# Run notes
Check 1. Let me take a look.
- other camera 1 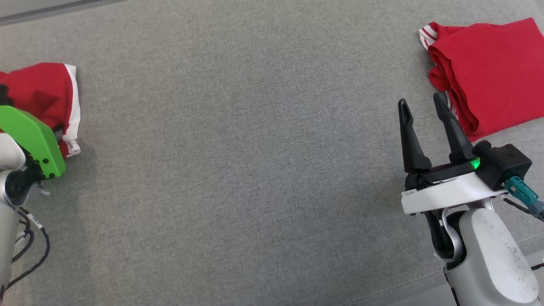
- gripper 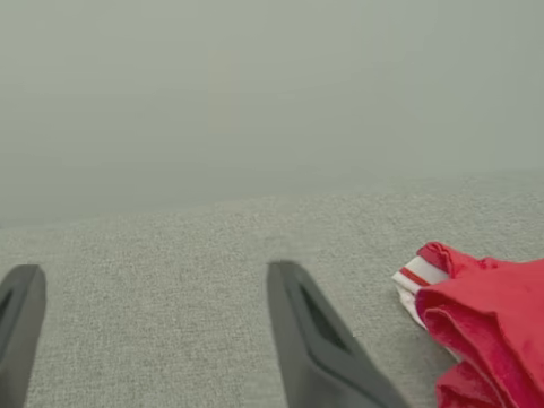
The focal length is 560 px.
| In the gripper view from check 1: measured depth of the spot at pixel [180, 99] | 0.657 metres |
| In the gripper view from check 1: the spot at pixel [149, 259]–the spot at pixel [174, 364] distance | 0.099 metres |
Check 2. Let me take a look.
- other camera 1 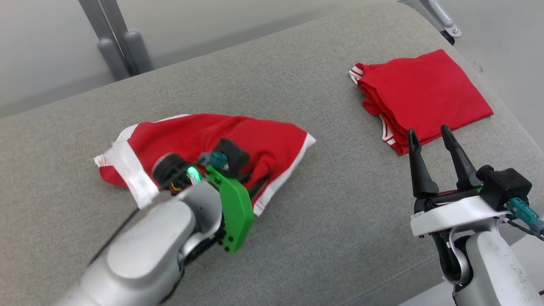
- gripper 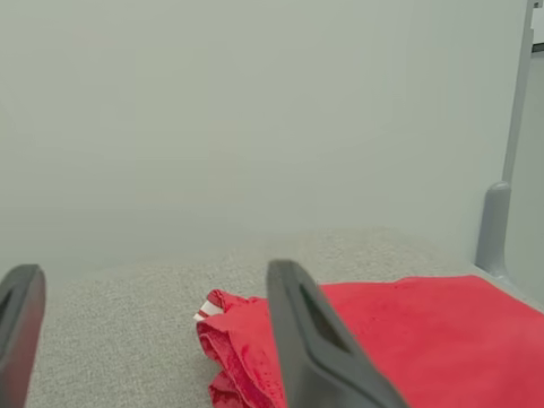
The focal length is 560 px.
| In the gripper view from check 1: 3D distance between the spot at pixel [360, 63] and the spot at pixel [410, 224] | 0.351 metres |
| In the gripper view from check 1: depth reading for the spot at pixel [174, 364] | 0.252 metres |
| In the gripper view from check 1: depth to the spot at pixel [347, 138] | 0.728 metres |
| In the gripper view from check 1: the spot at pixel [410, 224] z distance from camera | 0.381 metres |
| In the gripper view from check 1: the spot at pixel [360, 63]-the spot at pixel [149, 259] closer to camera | the spot at pixel [149, 259] |
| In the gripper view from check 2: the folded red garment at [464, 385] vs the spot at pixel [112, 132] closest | the folded red garment at [464, 385] |
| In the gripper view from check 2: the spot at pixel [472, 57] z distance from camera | 0.897 metres |
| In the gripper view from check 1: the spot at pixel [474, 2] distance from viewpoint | 0.686 metres |
